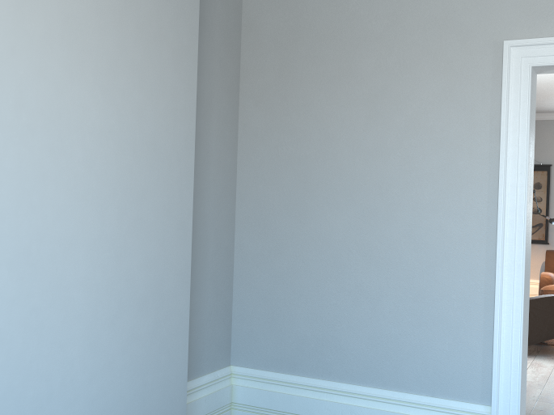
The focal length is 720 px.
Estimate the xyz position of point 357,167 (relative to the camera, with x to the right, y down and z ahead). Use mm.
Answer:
(445, -225, 4012)

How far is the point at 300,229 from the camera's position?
4.16 meters

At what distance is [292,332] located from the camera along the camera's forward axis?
4175 millimetres

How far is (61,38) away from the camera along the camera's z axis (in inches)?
101

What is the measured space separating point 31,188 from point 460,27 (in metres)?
2.40

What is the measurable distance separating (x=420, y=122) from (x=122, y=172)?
1.72 m

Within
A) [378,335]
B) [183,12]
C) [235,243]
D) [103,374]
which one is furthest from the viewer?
[235,243]

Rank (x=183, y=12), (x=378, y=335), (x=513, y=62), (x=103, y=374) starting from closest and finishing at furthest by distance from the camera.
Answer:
(x=103, y=374) < (x=183, y=12) < (x=513, y=62) < (x=378, y=335)

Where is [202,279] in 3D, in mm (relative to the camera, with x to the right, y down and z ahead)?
(-420, 406, 4032)

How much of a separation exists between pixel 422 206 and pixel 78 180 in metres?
1.93

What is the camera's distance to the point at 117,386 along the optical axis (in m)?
2.93

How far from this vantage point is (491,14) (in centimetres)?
370

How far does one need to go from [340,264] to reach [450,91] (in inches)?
44.0

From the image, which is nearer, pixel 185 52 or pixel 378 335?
pixel 185 52

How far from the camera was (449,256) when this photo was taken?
149 inches

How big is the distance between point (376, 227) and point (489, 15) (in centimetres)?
124

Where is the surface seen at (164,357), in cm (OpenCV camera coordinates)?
(-51, 68, 323)

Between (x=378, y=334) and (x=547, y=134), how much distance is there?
7.44 m

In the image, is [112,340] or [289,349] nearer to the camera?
[112,340]

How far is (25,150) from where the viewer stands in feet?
7.98

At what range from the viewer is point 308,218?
4.14 meters

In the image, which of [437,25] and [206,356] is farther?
[206,356]

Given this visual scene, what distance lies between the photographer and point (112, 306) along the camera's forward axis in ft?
9.45
